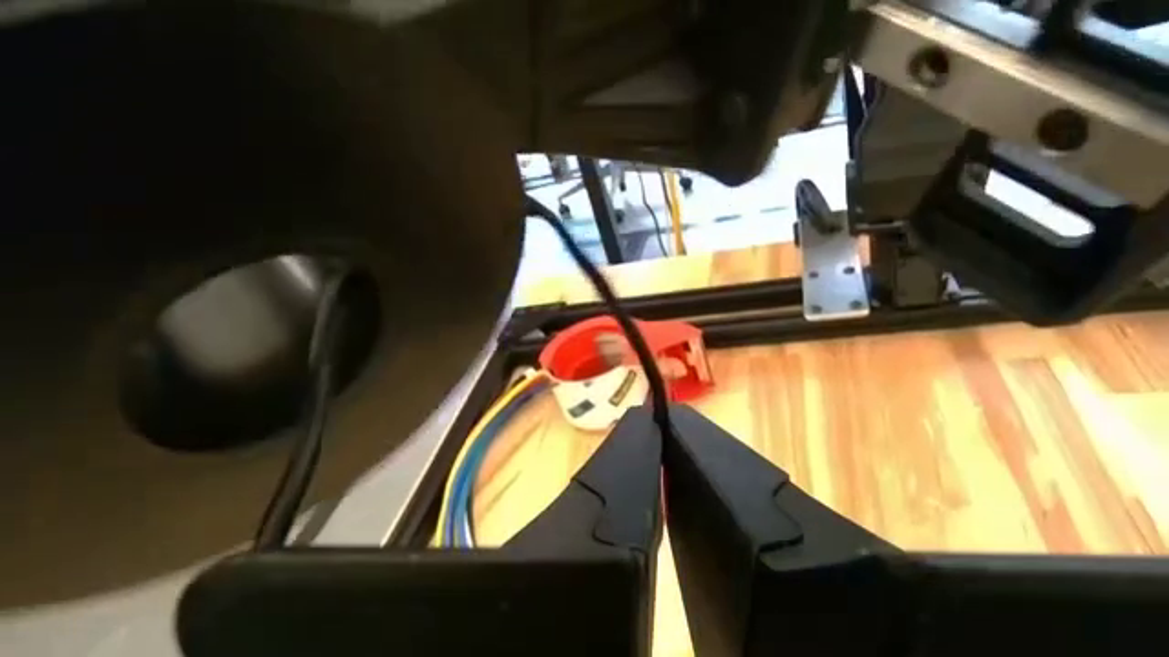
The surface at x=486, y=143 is 30.9 cm above the table.
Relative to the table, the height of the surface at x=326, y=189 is 31.4 cm.
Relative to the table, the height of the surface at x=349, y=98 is 32.2 cm.
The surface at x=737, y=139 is 29.2 cm above the table.
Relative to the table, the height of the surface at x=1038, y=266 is 26.1 cm.
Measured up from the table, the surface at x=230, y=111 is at 32.6 cm.
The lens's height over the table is 33.1 cm.
